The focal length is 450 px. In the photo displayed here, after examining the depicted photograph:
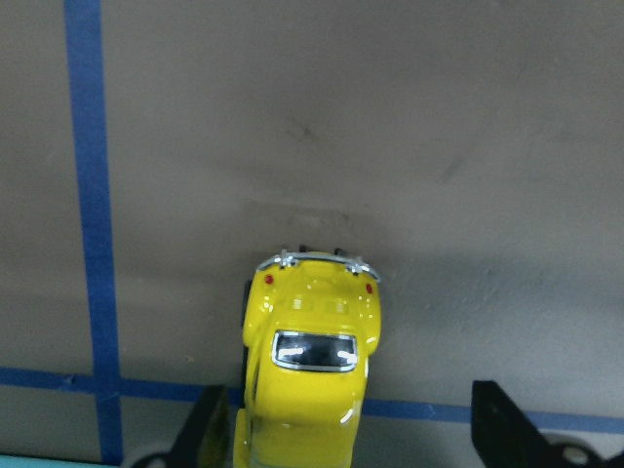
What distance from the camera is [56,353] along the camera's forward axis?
18.0 cm

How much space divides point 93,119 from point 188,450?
10.1 cm

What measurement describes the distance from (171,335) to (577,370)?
170 mm

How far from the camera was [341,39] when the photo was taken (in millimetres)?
132

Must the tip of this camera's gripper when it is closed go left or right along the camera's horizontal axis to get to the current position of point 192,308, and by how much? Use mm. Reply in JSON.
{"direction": "left", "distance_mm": 59}

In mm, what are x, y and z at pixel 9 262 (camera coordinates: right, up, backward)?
(-111, -11, -162)

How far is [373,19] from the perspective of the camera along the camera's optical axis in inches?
5.11

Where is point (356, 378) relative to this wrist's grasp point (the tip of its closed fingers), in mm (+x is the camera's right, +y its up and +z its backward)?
(1, 14, 19)

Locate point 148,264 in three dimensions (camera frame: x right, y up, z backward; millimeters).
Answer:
(-61, -12, -163)

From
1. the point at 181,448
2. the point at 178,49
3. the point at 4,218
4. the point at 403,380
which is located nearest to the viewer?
the point at 181,448

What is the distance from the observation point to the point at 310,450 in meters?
0.143

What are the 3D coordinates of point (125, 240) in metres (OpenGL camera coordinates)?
(-0.068, -0.003, -0.159)

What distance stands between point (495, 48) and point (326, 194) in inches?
2.69

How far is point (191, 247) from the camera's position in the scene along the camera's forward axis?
0.161m

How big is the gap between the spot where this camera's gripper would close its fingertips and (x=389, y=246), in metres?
0.057

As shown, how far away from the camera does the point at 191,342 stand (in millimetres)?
179

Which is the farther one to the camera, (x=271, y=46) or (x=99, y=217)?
(x=99, y=217)

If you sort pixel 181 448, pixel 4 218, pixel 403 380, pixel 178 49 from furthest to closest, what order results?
pixel 403 380 > pixel 4 218 > pixel 178 49 > pixel 181 448

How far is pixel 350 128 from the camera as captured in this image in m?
0.143

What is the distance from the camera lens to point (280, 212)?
0.511 feet

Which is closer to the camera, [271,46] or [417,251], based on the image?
[271,46]

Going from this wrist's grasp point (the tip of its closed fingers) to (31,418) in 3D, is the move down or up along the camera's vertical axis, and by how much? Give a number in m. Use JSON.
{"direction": "down", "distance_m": 0.022}

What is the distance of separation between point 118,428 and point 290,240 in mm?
121

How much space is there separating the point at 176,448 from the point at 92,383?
9.6 centimetres

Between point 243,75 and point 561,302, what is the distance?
0.145m

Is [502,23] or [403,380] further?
[403,380]

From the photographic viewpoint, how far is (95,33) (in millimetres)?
130
